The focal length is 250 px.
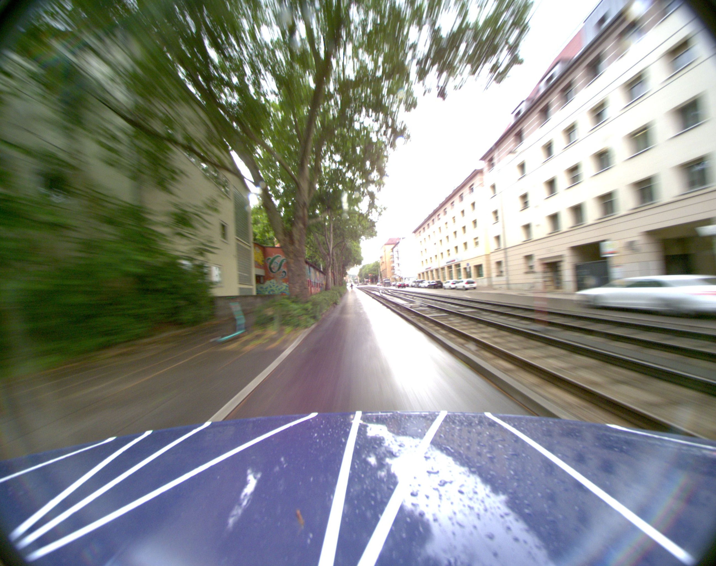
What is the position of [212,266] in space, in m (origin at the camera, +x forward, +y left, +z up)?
(13.25, 7.78, 1.01)

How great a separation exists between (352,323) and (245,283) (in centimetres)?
1188

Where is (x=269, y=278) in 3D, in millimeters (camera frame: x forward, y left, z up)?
(24914, 8921, 737)

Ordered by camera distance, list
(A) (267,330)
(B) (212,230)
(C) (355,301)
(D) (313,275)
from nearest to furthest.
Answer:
1. (A) (267,330)
2. (B) (212,230)
3. (C) (355,301)
4. (D) (313,275)

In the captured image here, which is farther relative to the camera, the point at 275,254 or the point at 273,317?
the point at 275,254

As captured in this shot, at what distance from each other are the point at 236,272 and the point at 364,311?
9135 mm

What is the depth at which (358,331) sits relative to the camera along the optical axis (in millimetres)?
8996

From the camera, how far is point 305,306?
10478 mm

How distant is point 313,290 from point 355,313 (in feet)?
85.0

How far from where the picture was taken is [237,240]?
17.9 meters

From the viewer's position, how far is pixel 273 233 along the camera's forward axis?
10396mm

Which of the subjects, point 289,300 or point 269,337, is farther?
point 289,300

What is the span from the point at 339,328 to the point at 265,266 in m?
18.0

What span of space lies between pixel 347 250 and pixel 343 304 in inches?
1336

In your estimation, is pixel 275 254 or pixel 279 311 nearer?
pixel 279 311

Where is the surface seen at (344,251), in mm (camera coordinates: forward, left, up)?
(55948, 3412, 7562)

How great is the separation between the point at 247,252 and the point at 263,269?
15.2 ft

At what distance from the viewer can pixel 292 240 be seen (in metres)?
10.5

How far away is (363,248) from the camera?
77.8m

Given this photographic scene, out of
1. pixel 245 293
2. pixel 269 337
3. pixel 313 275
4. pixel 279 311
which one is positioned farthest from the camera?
pixel 313 275

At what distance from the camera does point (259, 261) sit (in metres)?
23.5

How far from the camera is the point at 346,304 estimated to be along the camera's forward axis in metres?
20.4

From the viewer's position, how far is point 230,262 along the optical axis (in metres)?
16.1
